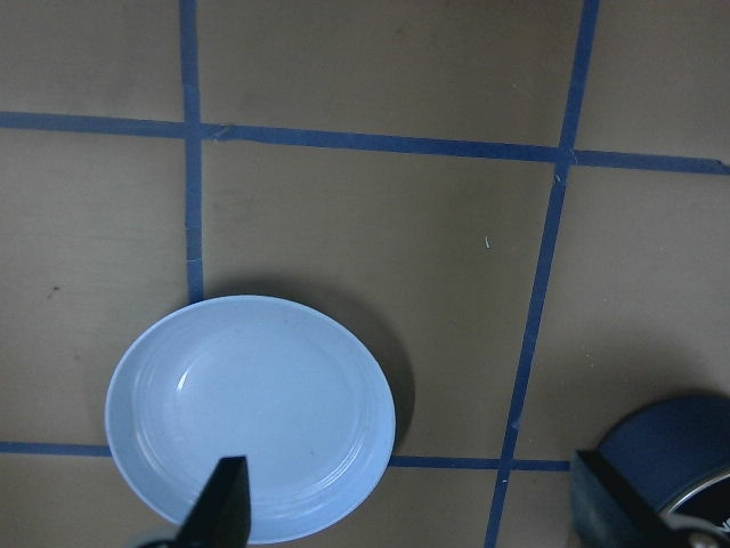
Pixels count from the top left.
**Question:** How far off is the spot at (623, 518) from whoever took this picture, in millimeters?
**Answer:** Approximately 115 millimeters.

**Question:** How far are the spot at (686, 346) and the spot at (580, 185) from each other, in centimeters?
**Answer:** My estimate is 15.3 centimeters.

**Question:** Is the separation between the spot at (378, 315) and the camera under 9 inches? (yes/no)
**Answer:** no

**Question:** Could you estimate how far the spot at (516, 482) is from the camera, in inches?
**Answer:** It's 16.7 inches away.

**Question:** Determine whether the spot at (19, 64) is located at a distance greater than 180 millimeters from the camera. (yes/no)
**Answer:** yes

